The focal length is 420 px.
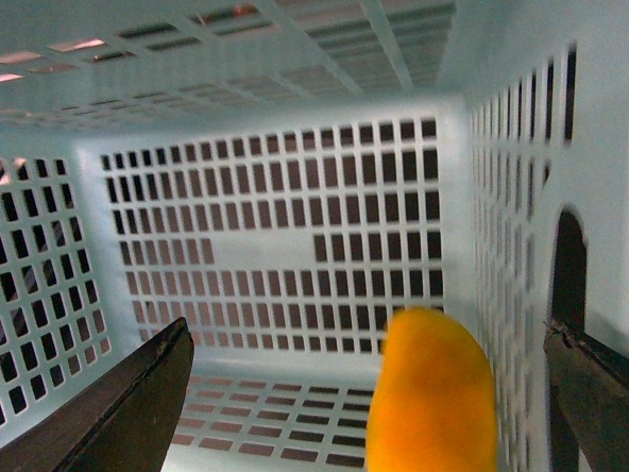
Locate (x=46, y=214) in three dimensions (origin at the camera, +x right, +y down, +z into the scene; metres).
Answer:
(-0.200, -0.016, 0.319)

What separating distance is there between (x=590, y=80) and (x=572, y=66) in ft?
0.04

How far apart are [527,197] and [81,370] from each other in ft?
1.14

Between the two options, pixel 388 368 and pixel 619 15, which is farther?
pixel 388 368

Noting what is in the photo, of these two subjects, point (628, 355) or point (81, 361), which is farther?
point (81, 361)

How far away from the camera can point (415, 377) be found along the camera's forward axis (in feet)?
0.71

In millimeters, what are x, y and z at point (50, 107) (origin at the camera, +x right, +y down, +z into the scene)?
(-152, -74, 245)

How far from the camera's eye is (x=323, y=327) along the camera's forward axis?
0.33 meters

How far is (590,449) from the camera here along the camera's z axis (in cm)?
8.4

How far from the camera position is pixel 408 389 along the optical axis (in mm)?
213

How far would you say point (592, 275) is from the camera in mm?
101

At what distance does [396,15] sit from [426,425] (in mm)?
174

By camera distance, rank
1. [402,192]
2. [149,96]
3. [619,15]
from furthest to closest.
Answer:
[402,192]
[149,96]
[619,15]

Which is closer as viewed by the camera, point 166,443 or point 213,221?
point 166,443

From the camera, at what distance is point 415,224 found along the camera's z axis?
0.960 ft

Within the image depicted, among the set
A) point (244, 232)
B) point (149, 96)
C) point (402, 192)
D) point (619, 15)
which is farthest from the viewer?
point (244, 232)

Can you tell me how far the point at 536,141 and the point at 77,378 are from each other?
0.36 meters

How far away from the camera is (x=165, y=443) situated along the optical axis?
0.292 ft

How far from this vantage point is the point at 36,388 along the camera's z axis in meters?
0.31

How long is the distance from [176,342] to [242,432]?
23.7 cm

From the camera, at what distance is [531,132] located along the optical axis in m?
0.14

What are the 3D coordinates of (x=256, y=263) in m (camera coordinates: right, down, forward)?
(-0.045, 0.021, 0.335)

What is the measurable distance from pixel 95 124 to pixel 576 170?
0.31m
